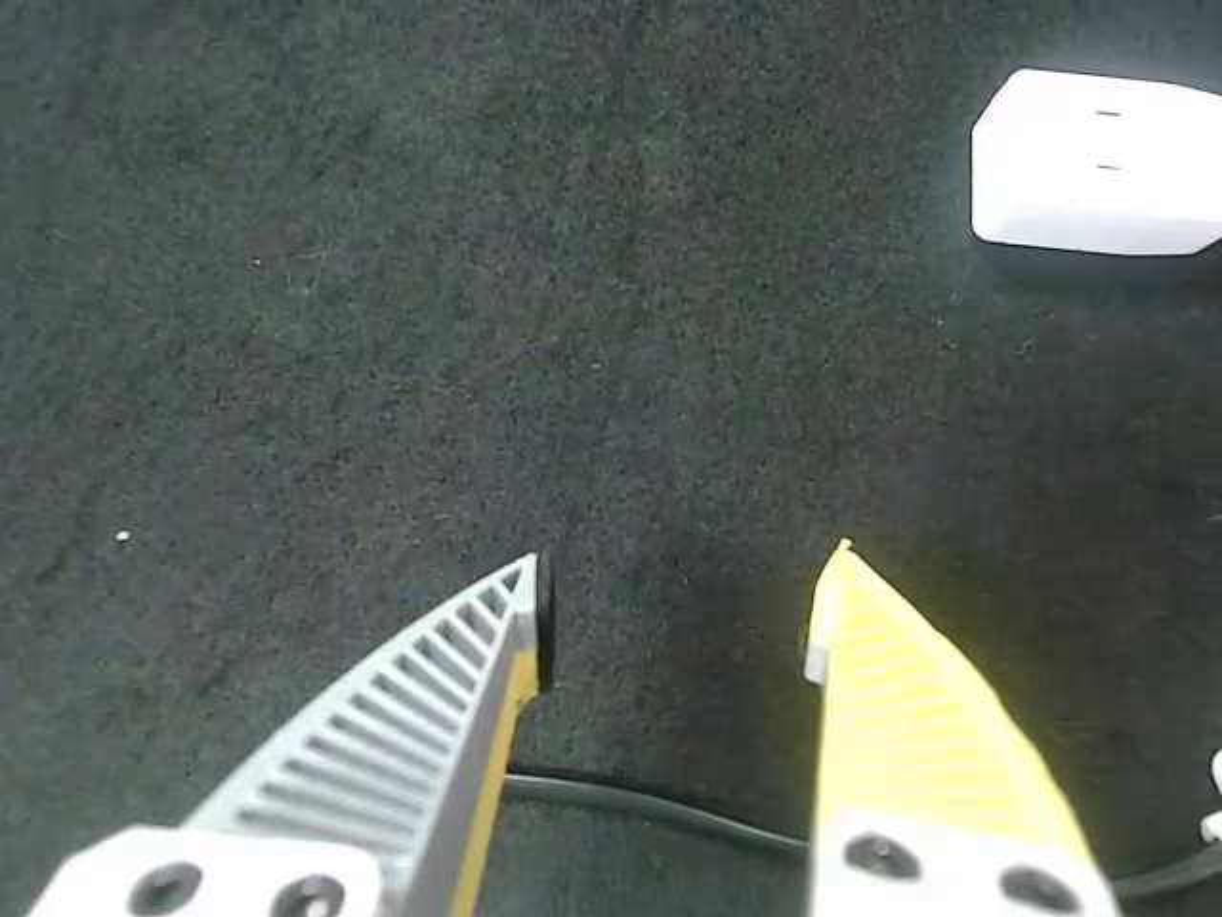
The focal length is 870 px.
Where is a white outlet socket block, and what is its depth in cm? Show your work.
Pixel: (1089, 163)
Edge pixels: (1090, 250), (1107, 79)
Apparent size = √((1107 − 1090)² + (250 − 79)²) = 172 px
Real size ≈ 3.3 cm
Distance = focal length × real size ÷ apparent size = 870 × 3.3 ÷ 172 = 16.7 cm
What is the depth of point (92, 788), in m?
0.164
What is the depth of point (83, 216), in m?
0.188
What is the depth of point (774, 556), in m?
0.171
